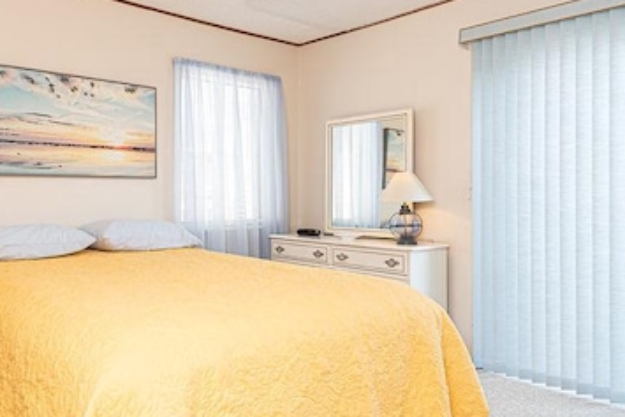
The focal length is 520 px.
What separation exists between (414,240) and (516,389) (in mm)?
1078

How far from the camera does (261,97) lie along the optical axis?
14.4 feet

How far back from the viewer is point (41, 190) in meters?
3.03

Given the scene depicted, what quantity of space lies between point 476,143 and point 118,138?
7.85 ft

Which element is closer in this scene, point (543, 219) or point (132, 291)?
point (132, 291)

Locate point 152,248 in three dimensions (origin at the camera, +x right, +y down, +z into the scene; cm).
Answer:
(-100, 25, 312)

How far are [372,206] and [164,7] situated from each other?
2.17 m

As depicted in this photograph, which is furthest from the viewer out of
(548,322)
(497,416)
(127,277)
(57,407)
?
(548,322)

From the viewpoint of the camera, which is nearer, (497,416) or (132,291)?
(132,291)

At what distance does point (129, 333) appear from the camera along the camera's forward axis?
1.36 m

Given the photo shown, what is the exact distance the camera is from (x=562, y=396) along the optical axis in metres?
3.23

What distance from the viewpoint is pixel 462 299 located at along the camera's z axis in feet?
12.4

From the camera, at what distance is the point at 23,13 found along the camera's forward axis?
2.94 meters

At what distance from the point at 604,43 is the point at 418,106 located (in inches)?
45.7

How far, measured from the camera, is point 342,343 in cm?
174

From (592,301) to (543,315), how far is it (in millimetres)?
284

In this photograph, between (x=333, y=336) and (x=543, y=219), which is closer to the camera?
(x=333, y=336)

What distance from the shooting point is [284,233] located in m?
4.61

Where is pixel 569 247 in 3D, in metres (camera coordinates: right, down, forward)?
(1.42, 0.22, 3.31)

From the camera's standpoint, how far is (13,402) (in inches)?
62.2

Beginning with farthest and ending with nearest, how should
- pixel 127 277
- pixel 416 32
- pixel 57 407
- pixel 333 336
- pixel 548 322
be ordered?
pixel 416 32, pixel 548 322, pixel 127 277, pixel 333 336, pixel 57 407

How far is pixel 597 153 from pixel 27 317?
9.93 feet

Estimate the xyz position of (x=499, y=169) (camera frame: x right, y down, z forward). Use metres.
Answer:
(1.14, -0.25, 3.59)
